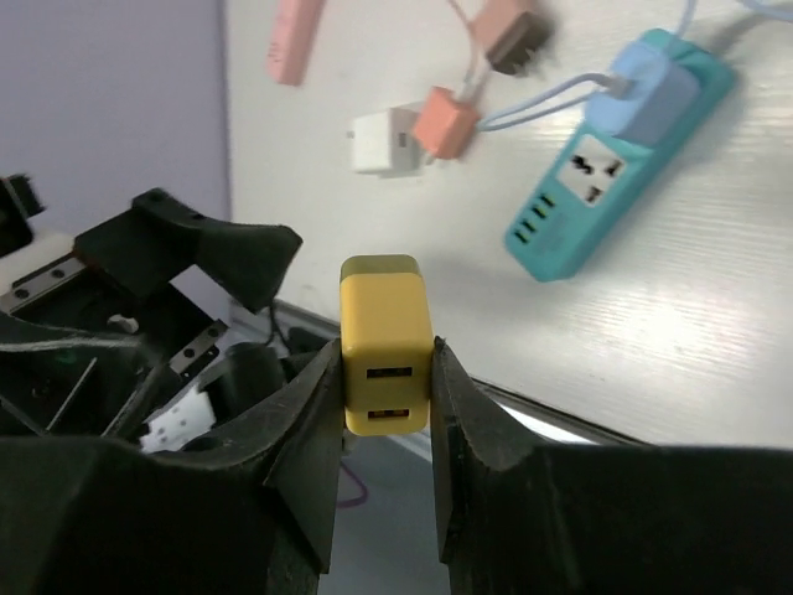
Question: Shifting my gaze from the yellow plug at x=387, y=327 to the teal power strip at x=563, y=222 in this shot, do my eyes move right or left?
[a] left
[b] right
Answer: [b]

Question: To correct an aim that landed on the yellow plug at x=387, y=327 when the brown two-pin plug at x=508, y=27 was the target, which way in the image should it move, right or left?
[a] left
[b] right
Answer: [b]

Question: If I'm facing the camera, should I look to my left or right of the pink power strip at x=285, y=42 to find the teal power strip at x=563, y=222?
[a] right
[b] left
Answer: [b]

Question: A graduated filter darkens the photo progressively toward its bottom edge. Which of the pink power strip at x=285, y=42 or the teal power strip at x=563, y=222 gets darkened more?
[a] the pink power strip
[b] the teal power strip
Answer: [b]

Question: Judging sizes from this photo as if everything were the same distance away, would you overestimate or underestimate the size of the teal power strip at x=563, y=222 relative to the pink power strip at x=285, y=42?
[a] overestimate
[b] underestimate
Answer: [a]

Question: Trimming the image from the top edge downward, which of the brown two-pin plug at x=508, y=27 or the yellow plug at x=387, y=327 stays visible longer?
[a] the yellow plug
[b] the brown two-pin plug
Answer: [a]

